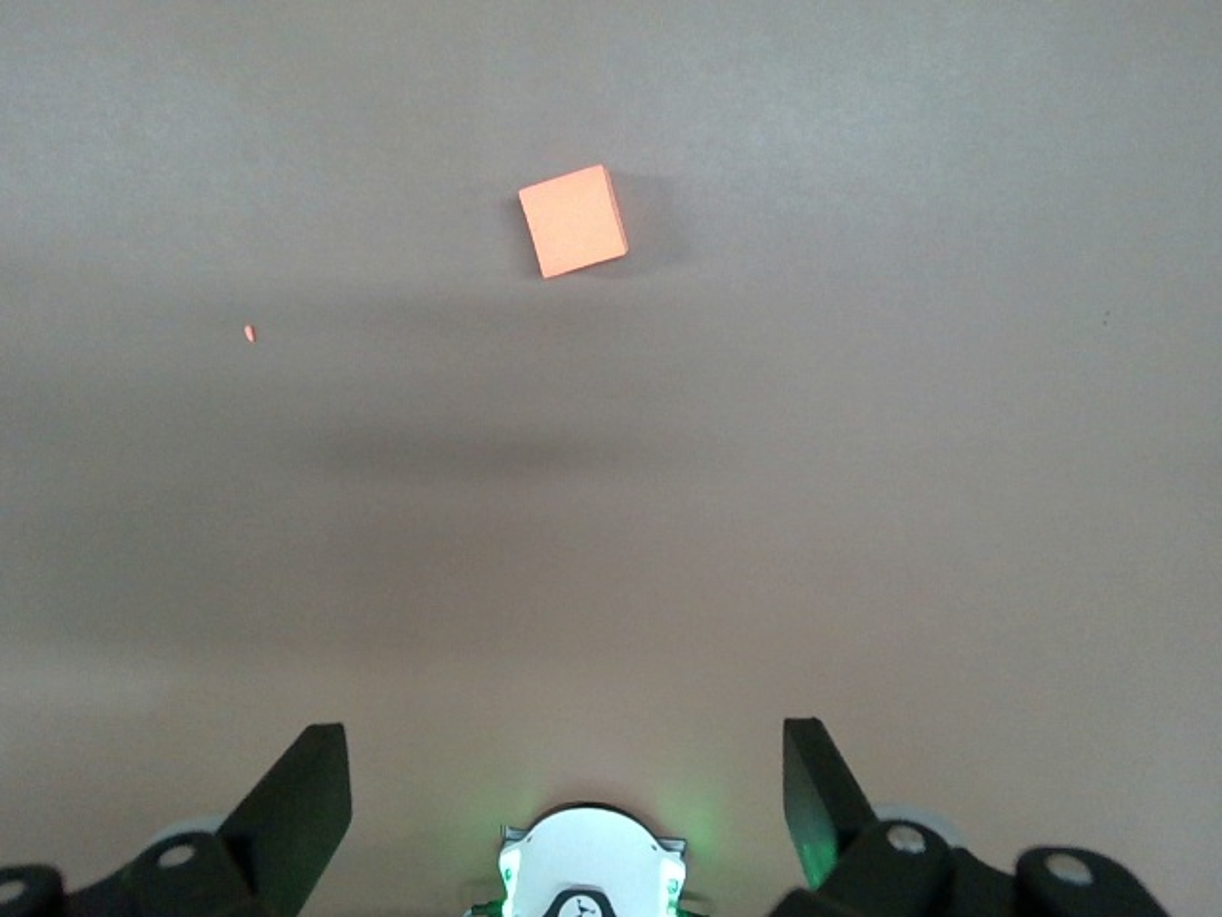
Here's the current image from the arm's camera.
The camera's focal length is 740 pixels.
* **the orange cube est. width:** 61 mm
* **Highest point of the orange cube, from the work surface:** 56 mm
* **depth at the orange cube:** 501 mm
